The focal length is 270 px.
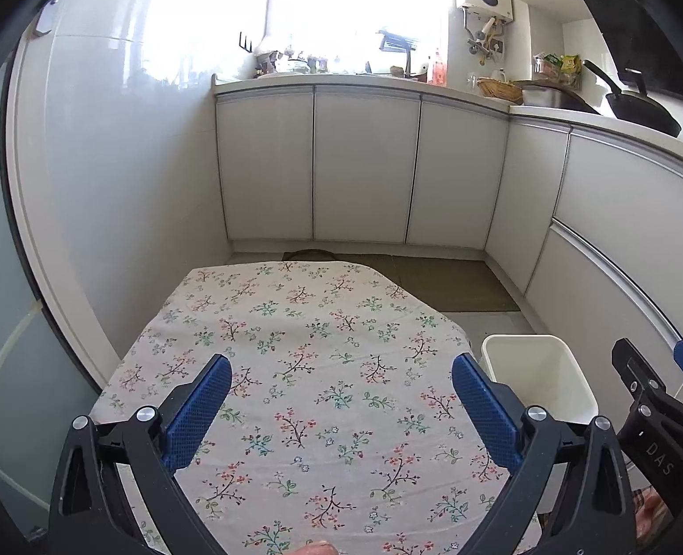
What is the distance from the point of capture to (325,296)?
53.1cm

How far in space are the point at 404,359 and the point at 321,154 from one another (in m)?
0.844

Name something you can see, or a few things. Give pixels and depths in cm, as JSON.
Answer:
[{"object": "floral tablecloth", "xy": [300, 338], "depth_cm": 43.6}, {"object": "white bin", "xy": [540, 347], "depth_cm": 43.9}]

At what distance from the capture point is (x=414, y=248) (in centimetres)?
120.8

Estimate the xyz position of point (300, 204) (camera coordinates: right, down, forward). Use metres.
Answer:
(-0.169, -0.299, 1.085)

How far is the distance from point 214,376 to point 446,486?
0.301m

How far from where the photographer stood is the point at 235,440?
0.915 feet

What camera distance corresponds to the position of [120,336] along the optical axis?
18.99 inches

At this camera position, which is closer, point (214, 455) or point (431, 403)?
point (214, 455)

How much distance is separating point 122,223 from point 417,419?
2.380ft

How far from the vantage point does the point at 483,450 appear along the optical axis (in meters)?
0.264

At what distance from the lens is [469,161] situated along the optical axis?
964 millimetres

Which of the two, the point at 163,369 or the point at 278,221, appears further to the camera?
the point at 278,221

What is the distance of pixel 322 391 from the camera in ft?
1.167

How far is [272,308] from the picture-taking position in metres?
0.491

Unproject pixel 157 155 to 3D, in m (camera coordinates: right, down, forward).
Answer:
(-0.517, -0.344, 0.579)

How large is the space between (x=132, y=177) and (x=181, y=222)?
0.923 ft

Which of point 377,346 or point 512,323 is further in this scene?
point 512,323
